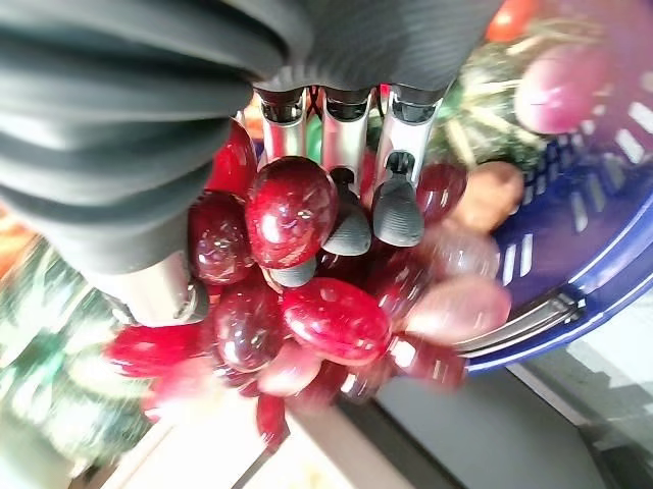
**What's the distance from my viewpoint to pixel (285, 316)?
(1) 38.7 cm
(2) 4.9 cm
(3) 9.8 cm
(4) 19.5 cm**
(3)

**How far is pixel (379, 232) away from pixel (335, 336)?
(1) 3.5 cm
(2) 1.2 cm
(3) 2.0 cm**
(1)

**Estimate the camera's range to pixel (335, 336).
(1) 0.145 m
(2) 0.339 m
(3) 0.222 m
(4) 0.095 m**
(4)

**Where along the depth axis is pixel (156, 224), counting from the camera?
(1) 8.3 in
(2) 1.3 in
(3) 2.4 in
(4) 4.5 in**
(3)

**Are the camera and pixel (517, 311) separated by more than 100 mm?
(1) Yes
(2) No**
(1)

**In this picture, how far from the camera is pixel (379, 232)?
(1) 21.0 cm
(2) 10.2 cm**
(2)

